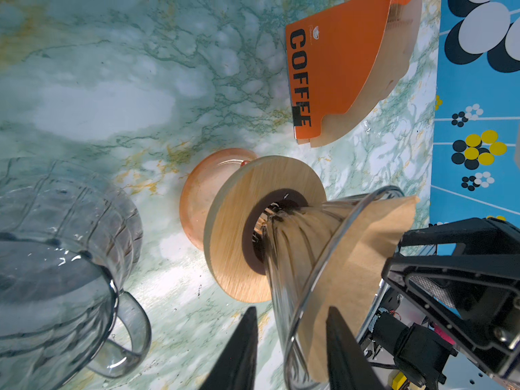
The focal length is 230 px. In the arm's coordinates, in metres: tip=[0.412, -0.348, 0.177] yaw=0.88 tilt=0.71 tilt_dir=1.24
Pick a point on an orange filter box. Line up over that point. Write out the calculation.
Orange filter box: at (332, 63)
Where the gripper would land: (225, 256)
Gap right in the picture ≈ 0.122 m
Gap up in the picture ≈ 0.126 m
Picture right, in the arm's axes = (cos(yaw), sin(yaw)) = (cos(0.88), sin(0.88)) = (0.637, 0.771)
Picture up, in the arm's axes = (-sin(yaw), cos(yaw)) = (-0.771, 0.637)
Move = gap right · picture right + gap up · picture up = 0.122 · (0.637, 0.771) + 0.126 · (-0.771, 0.637) = (-0.019, 0.174) m
Goal = tip + move = (0.412, -0.348) + (-0.019, 0.174) = (0.393, -0.174) m
Length of the move = √((-0.019)² + 0.174²) = 0.175 m
Lined up before moving (within 0.02 m)? 0.175 ≥ 0.02, so no
